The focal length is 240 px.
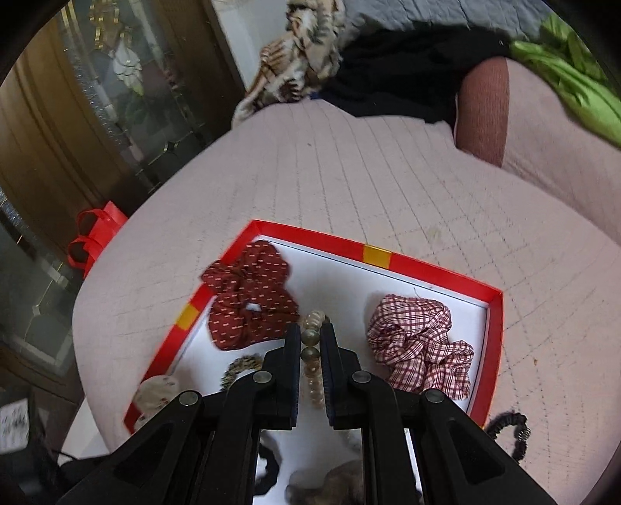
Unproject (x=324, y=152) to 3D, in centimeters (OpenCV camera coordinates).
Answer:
(3.1, -19.3, 36.4)

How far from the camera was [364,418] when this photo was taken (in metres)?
0.065

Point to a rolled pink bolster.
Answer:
(485,109)

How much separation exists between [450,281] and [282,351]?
15.8 centimetres

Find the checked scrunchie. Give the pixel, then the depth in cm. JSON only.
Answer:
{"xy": [419, 342], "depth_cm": 14.3}

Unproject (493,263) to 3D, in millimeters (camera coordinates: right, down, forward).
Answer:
(201, -5, 198)

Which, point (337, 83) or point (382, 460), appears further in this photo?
point (337, 83)

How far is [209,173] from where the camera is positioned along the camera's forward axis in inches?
16.98

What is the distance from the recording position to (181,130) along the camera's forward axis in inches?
28.17

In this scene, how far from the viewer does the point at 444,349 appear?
0.136 meters

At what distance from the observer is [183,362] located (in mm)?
201

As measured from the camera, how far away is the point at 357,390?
7.3 cm

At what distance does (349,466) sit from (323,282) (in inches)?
6.24

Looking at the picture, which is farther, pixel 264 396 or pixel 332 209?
pixel 332 209

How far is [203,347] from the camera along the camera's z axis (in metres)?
0.207

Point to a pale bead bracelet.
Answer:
(313, 369)

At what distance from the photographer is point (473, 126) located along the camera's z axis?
300 mm

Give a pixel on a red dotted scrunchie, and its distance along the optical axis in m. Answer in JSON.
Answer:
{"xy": [248, 295], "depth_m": 0.197}

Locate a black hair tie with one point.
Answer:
(509, 427)

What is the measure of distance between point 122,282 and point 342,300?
34.9 cm

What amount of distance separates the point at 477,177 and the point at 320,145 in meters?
0.270

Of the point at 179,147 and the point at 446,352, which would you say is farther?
the point at 179,147

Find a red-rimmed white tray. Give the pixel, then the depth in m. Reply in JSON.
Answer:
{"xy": [427, 268], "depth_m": 0.185}
